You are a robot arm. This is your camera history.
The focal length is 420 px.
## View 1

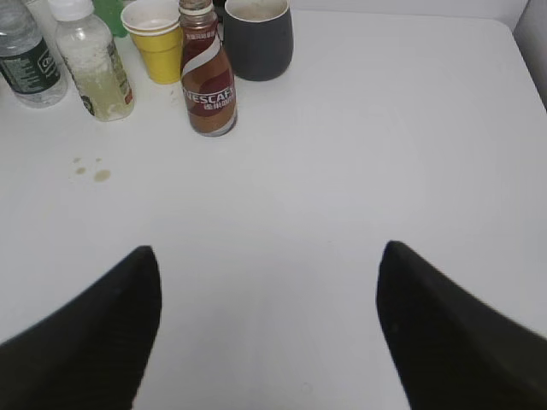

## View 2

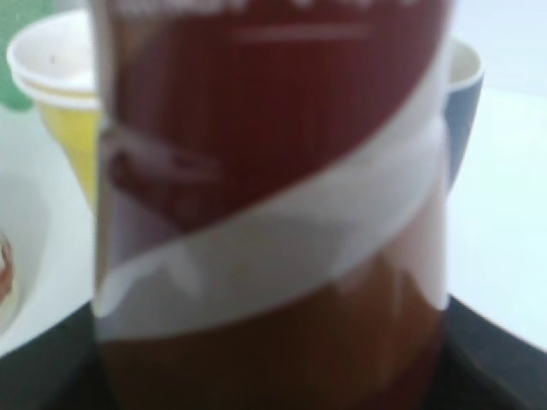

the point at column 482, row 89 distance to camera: 34 cm
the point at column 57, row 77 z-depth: 18 cm
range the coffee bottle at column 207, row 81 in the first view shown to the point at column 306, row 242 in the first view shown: 19 cm
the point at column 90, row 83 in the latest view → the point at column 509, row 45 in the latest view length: 29 cm
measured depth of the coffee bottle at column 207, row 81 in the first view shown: 42 cm
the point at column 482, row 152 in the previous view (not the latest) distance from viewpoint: 46 cm
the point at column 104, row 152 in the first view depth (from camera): 46 cm
